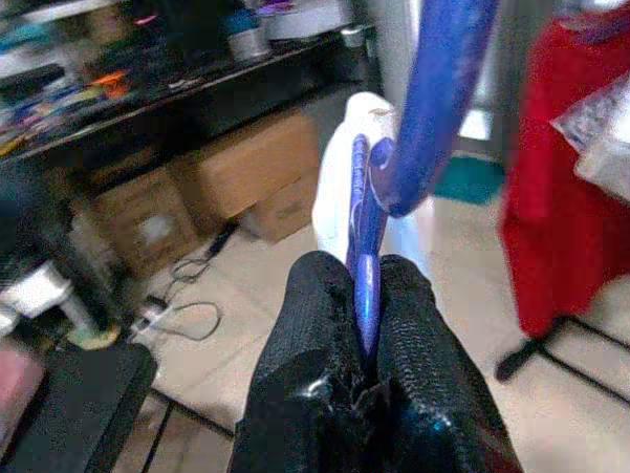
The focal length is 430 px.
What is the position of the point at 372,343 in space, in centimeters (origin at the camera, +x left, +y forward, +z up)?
(-0.9, 7.0, -1.8)

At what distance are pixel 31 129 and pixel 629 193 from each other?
1407 mm

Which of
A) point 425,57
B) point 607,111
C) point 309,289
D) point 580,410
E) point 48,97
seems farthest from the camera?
point 48,97

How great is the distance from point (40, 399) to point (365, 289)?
967 mm

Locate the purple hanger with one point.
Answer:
[365,254]

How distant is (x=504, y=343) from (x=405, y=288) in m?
1.090

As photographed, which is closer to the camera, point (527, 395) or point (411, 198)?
point (411, 198)

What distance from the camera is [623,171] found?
57.3 cm

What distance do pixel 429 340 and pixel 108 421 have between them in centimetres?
83.9

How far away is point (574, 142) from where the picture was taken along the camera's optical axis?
63.6 centimetres

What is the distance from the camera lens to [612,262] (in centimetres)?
82.9

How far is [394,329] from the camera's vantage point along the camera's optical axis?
0.069 m

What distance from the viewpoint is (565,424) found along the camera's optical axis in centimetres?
85.4

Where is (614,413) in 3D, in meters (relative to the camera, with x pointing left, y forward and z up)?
(-0.605, 0.847, -0.357)

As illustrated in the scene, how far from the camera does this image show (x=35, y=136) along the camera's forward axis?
1140 mm

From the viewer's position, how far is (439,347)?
0.214 ft

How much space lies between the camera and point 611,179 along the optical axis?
1.960ft

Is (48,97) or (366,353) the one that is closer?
(366,353)
